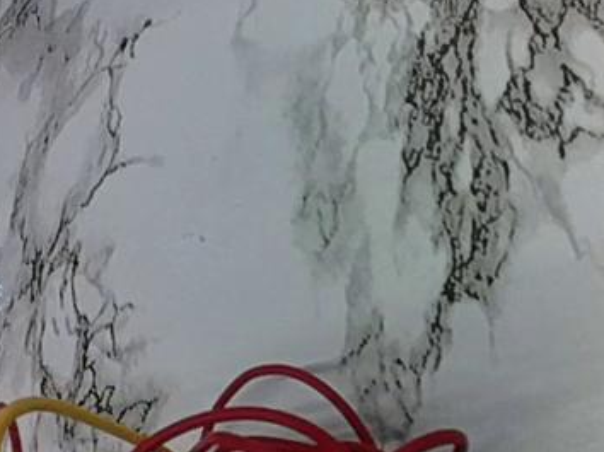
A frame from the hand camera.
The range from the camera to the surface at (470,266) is 0.110 metres.
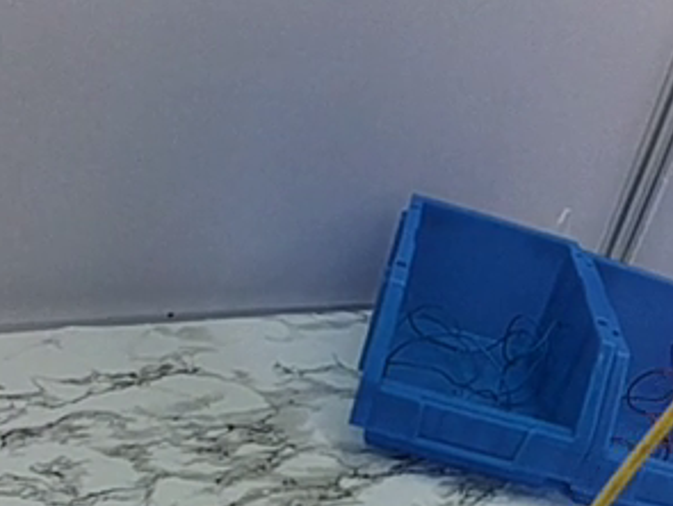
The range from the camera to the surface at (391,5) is 0.602 metres.
